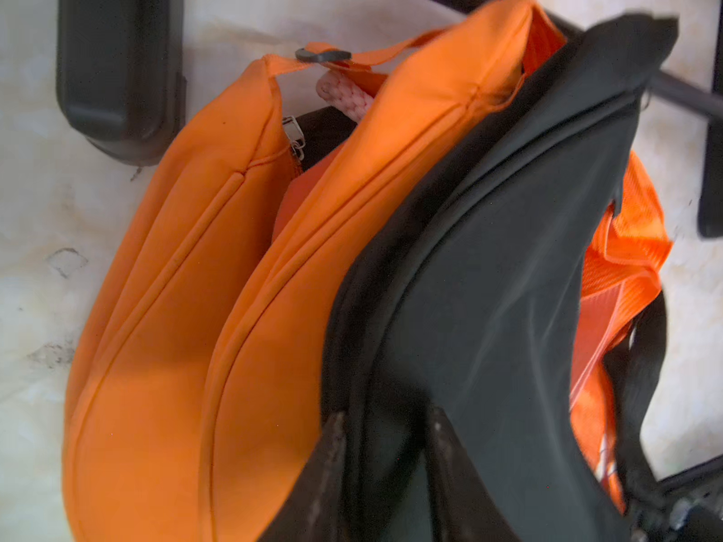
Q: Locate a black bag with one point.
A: column 486, row 282
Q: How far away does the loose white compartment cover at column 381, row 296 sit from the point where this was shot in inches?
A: Not in frame
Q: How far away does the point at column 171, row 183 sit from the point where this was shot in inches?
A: 5.1
